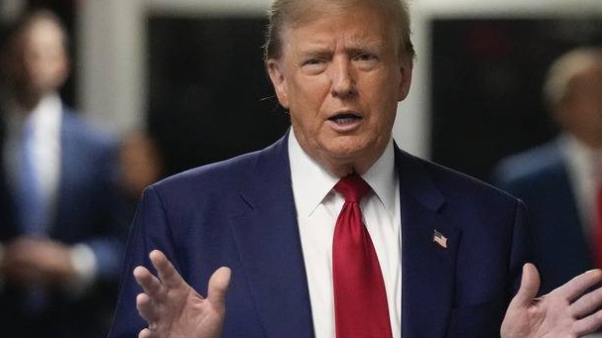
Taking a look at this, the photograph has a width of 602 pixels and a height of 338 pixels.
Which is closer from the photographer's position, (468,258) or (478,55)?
(468,258)

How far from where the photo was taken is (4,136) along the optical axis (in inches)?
454

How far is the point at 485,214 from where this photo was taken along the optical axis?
6.12 m

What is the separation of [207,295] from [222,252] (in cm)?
37

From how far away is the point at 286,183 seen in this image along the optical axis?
604cm

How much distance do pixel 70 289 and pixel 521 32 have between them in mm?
3145

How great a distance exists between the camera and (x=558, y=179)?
11334 mm

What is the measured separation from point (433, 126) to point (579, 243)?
2464 millimetres

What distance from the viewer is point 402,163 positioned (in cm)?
623

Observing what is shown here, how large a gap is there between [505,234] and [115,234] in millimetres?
5180

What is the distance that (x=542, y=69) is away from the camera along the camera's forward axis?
44.2 feet

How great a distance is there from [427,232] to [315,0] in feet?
1.80

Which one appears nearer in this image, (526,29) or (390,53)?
(390,53)

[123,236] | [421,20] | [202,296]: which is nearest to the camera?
[202,296]

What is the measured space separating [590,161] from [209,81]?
2560 millimetres

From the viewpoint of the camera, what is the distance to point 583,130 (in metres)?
11.6

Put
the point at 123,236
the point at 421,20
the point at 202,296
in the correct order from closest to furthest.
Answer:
the point at 202,296 → the point at 123,236 → the point at 421,20

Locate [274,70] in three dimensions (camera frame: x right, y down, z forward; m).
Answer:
(-0.06, -0.22, 6.16)

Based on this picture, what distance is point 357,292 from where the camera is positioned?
5.75 metres

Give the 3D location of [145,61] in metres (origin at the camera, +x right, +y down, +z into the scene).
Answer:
(-0.75, -0.52, 13.56)

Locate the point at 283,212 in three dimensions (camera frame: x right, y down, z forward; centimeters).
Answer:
(-4, 9, 593)

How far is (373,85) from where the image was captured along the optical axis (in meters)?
5.84

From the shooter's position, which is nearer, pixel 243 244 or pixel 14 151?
pixel 243 244
